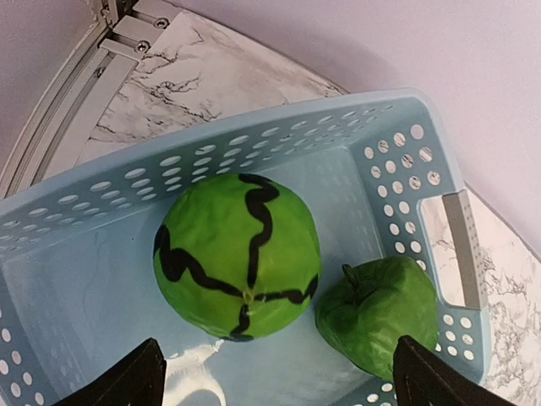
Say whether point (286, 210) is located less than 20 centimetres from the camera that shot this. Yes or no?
Yes.
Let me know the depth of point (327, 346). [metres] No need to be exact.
0.19 metres.
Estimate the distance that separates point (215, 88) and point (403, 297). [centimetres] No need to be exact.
18 centimetres.
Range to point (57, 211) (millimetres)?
99 millimetres.
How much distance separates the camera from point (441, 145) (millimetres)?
143 millimetres.
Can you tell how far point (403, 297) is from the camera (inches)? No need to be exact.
6 inches.
